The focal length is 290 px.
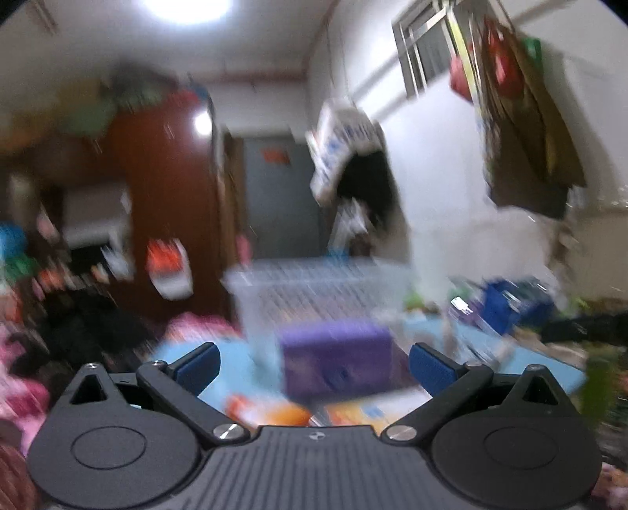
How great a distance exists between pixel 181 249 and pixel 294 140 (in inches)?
64.31

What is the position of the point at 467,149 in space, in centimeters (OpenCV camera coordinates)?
(62.9, -53.2, 100.1)

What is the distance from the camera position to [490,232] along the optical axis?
3.145 ft

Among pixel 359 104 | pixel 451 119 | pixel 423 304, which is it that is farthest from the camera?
pixel 359 104

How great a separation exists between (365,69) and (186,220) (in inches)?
75.64

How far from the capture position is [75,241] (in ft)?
7.919

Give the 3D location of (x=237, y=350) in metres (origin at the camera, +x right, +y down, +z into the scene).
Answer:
(-0.132, 0.122, 0.478)

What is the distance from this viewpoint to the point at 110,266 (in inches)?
91.32

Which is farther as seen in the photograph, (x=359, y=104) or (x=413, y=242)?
(x=359, y=104)

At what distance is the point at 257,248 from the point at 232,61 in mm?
2309

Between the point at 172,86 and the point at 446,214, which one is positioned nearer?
the point at 446,214

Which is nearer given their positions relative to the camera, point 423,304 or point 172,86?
point 423,304

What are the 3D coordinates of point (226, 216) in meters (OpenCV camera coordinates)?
(-0.896, -0.637, 2.858)

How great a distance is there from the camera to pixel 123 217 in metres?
2.629

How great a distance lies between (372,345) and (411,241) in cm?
131.3

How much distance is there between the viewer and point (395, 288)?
425 millimetres

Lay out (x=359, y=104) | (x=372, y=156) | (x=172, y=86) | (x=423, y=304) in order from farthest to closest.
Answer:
(x=172, y=86)
(x=359, y=104)
(x=372, y=156)
(x=423, y=304)

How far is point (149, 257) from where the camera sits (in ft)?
7.640

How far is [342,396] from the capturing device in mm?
295

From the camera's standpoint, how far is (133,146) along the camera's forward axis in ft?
7.075

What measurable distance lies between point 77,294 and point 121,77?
2511 millimetres

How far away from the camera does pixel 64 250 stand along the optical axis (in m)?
2.305

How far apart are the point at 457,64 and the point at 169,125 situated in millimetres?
2481
